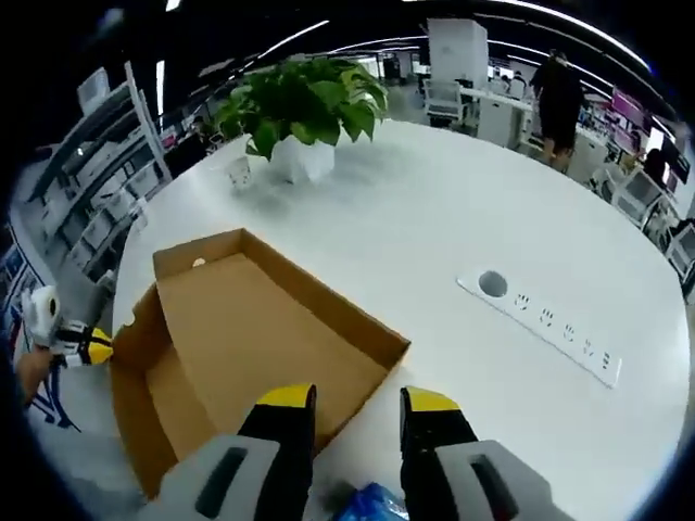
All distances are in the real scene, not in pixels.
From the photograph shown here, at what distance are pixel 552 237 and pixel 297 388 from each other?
0.440m

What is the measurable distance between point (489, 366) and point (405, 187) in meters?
0.357

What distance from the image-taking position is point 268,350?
0.200m

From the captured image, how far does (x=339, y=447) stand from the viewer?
17.3 cm

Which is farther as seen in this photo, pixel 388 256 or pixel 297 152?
pixel 297 152

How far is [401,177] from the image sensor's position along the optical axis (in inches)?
17.81

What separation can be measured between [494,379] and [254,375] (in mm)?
230

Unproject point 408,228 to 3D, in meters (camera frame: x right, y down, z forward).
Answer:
(0.081, -0.078, 0.344)

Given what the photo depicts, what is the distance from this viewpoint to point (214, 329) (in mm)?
197

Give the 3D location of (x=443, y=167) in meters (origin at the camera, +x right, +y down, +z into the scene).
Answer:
(0.204, -0.262, 0.467)

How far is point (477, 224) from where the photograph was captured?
0.332 metres

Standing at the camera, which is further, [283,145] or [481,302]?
[283,145]

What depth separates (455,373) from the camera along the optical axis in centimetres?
20.3

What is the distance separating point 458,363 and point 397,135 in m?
0.734

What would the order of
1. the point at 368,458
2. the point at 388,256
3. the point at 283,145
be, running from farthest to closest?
1. the point at 283,145
2. the point at 388,256
3. the point at 368,458

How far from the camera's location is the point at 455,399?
18.5 centimetres

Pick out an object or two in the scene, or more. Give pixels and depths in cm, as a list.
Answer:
- white power strip (543,326): 20.8 cm
- box (250,337): 20.6 cm

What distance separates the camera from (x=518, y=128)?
186.4 cm
